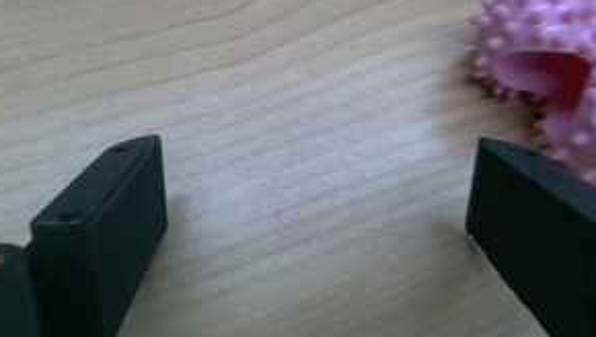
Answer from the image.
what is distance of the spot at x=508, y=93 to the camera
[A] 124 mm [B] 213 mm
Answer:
A
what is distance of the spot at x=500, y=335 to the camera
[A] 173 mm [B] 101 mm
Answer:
B
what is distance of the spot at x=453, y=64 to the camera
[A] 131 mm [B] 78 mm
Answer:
A
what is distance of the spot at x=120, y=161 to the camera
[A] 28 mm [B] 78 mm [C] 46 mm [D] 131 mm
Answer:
B
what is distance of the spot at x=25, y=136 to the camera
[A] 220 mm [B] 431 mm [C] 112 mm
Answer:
C
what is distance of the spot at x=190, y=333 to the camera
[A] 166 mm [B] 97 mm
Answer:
B
